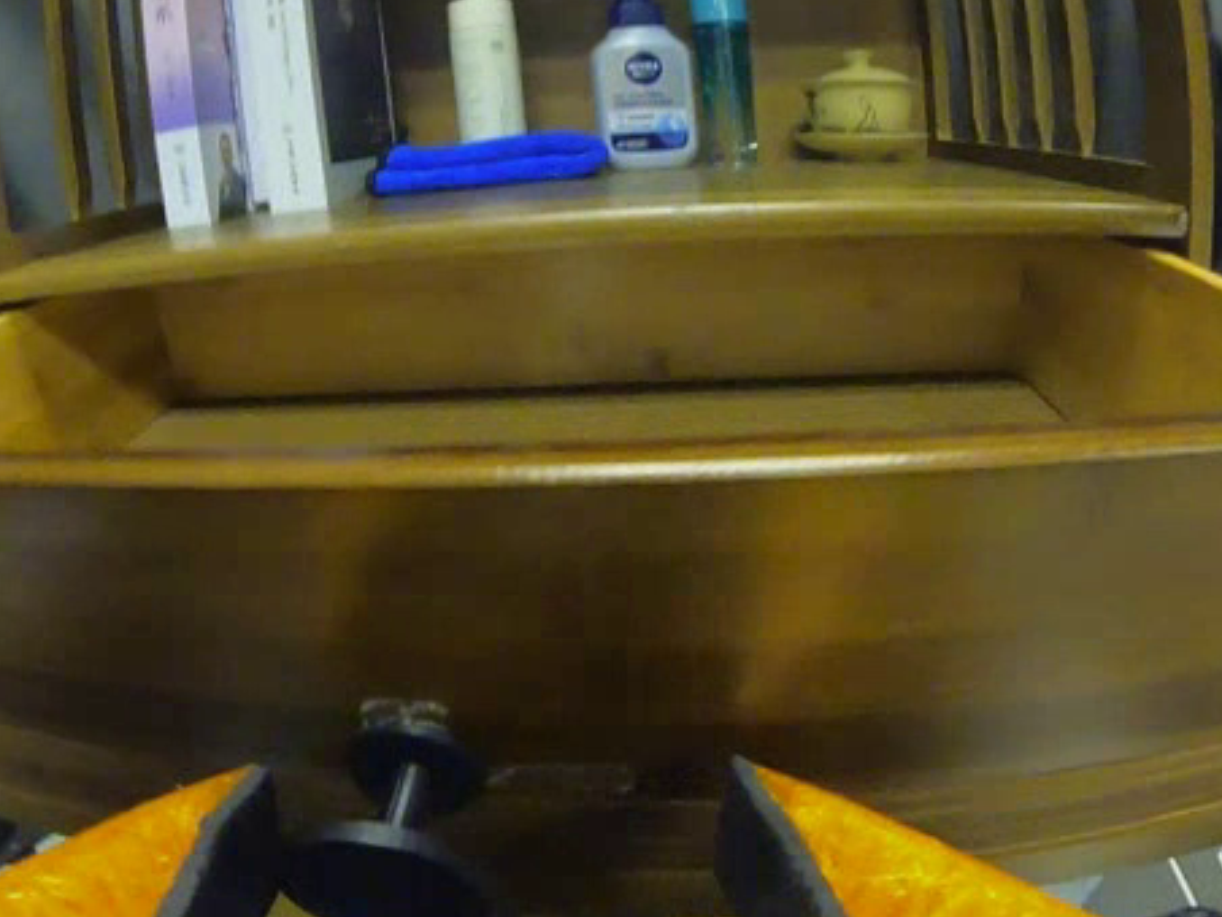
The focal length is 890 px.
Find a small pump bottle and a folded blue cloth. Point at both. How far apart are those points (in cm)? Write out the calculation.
Small pump bottle: pixel (642, 85), depth: about 50.4 cm
Folded blue cloth: pixel (490, 163), depth: about 48.4 cm
Offset in the image plane: about 11.6 cm
Depth offset = 50.4 - 48.4 = 2.0 cm
Distance = sqrt(offset in the image plane^2 + depth offset^2) = sqrt(11.6^2 + 2.0^2) = 11.8 cm
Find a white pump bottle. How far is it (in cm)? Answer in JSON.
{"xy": [485, 41], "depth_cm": 51.1}
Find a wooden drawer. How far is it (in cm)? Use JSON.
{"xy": [606, 588], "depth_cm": 13.6}
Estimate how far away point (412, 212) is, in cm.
37.5
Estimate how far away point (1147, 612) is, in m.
0.126
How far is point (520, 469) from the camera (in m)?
0.131
